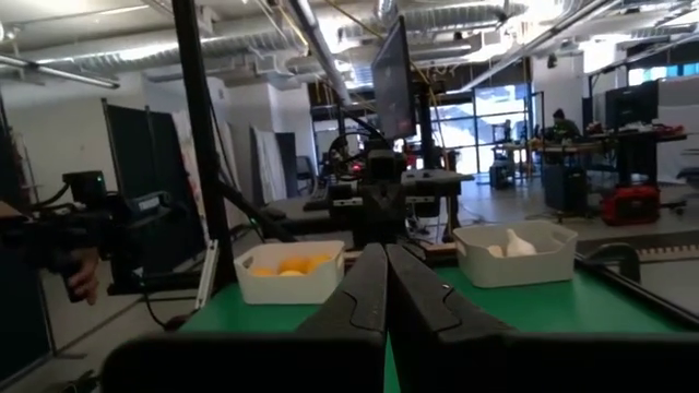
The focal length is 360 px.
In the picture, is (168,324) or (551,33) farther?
(551,33)

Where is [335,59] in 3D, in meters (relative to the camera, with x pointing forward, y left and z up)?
(4.697, 0.208, 1.836)

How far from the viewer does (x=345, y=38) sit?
14.754 feet

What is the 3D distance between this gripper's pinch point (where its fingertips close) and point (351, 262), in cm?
69.0

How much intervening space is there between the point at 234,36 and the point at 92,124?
68.57 inches

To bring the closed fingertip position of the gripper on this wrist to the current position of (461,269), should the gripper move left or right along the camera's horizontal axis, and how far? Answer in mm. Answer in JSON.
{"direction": "right", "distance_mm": 204}

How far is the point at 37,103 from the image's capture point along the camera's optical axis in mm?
3294

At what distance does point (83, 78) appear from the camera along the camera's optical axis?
145.05 inches

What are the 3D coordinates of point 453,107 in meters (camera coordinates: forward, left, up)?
(5.026, -1.450, 1.283)

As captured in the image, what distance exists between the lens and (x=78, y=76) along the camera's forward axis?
361.8 centimetres

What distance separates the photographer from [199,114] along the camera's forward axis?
73.5 centimetres

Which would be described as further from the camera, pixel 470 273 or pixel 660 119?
pixel 660 119

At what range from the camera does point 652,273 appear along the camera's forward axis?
8.136 ft

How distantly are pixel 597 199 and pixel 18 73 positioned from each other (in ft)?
20.051

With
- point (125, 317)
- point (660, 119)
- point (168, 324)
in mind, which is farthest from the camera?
point (660, 119)

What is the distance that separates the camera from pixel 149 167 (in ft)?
10.145

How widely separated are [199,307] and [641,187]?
4.418 metres

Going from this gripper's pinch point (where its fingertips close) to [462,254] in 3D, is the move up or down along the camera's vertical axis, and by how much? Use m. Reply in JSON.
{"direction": "down", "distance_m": 0.089}

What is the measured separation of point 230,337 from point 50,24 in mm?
4753

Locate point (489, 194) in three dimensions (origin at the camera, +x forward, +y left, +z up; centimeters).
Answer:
(497.7, -194.2, 4.3)

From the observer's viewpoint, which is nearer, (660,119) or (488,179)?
(660,119)

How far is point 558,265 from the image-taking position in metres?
0.621

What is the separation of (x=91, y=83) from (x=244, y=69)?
5.865 feet

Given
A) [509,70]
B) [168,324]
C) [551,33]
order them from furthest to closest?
[509,70]
[551,33]
[168,324]

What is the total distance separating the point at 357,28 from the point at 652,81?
3417 millimetres

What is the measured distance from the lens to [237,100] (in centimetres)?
508.3

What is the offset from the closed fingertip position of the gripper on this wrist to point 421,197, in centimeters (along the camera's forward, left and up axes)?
(50.8, -11.0, 2.0)
